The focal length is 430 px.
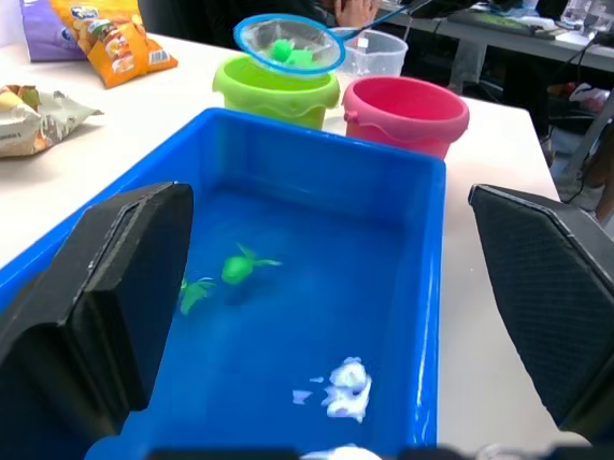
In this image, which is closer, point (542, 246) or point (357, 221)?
point (542, 246)

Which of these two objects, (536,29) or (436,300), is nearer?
(436,300)

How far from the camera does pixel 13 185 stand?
36.7 centimetres

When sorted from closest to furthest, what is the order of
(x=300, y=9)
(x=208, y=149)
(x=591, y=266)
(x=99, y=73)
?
1. (x=591, y=266)
2. (x=208, y=149)
3. (x=99, y=73)
4. (x=300, y=9)

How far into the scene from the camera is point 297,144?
1.081 ft

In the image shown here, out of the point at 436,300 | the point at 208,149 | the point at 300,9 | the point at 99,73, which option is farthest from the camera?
the point at 300,9

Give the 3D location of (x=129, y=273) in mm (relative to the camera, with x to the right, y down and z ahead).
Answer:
(-26, 6, 61)

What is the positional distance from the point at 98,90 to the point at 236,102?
29.7 centimetres

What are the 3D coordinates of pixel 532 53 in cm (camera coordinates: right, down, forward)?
(57.8, -45.3, 105.1)

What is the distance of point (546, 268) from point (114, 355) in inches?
2.76

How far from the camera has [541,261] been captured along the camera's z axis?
7.1cm

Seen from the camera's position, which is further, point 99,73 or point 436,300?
point 99,73

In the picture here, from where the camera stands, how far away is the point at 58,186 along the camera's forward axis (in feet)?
1.223

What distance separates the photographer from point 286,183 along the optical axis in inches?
13.80

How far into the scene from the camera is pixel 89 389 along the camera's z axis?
0.061m

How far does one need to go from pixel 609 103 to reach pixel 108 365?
2059mm

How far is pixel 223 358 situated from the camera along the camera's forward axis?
23.2 centimetres

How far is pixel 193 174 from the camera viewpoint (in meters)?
0.325

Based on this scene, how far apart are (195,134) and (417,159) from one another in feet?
0.543

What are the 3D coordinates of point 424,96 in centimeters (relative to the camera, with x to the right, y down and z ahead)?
(11.4, -13.0, 40.4)

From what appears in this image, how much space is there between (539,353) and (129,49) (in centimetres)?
62.3

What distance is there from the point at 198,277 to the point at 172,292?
0.201 m

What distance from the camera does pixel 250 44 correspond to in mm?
372
